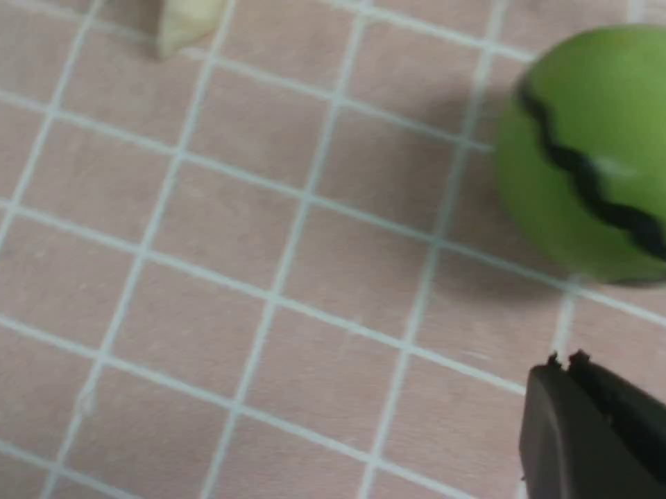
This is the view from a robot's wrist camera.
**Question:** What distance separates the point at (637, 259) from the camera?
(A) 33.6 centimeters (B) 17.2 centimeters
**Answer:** B

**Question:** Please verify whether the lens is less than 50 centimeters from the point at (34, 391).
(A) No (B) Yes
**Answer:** B

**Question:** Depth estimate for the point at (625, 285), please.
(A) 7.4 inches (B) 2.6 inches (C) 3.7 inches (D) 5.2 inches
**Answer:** A

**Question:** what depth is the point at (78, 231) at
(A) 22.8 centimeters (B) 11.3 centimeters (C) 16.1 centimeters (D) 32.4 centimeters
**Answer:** A

